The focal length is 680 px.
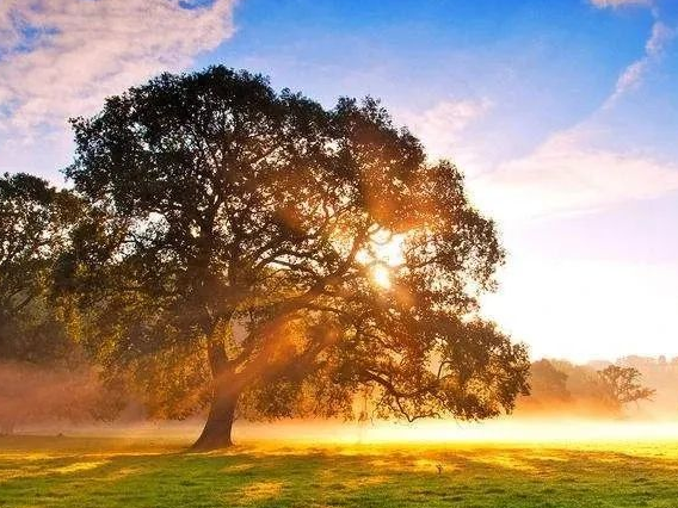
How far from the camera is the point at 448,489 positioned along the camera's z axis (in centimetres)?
2139

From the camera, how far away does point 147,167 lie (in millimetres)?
36755

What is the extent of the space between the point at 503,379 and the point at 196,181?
67.3 ft

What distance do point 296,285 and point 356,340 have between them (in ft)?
16.7

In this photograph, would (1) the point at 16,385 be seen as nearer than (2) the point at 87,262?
No

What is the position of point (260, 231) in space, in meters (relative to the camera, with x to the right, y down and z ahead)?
(-4.32, -1.20, 38.77)

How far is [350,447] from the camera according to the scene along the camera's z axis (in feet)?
137

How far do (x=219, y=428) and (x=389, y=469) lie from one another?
15.5 m

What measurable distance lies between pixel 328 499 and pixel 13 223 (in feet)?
147

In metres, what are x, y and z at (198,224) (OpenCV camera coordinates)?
(-7.78, -1.60, 39.01)

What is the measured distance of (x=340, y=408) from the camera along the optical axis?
43085 mm

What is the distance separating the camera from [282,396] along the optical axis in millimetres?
41217

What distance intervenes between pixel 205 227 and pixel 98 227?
20.2 ft

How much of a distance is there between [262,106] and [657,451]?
94.5 feet

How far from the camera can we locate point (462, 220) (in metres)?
39.4

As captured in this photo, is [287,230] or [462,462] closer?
[462,462]

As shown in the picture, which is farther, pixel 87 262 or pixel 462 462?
pixel 87 262

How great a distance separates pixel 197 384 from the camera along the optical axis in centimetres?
4463

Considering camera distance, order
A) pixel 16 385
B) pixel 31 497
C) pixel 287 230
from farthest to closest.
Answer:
pixel 16 385
pixel 287 230
pixel 31 497

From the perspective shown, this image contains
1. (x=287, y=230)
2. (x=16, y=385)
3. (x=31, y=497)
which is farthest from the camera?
(x=16, y=385)

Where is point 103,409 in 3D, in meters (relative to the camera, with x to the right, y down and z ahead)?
(-21.44, 14.30, 63.45)

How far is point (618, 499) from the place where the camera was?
18761 millimetres

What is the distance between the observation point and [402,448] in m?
40.1
